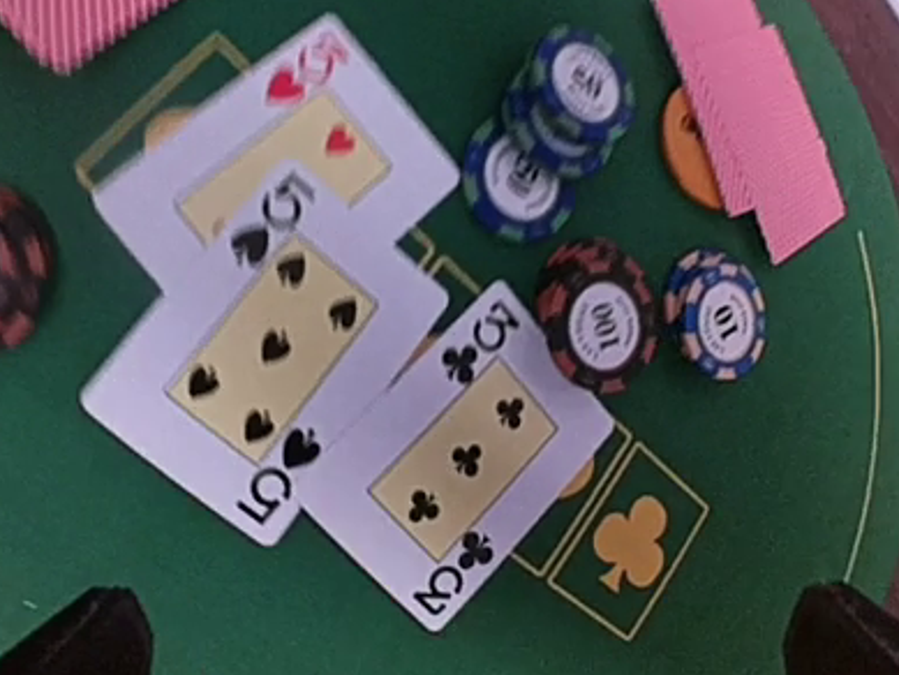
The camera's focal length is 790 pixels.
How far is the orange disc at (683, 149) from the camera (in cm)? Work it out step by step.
True span ≈ 3.7 cm
Edge pixels: (668, 103), (701, 202)
Span in pixels = √((701 − 668)² + (202 − 103)²) = 104 px
Distance = focal length × true span / span in pixels = 790 × 3.7 / 104 = 28.1 cm
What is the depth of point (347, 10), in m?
0.227
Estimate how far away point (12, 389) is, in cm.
17.1
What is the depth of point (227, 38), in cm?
20.9
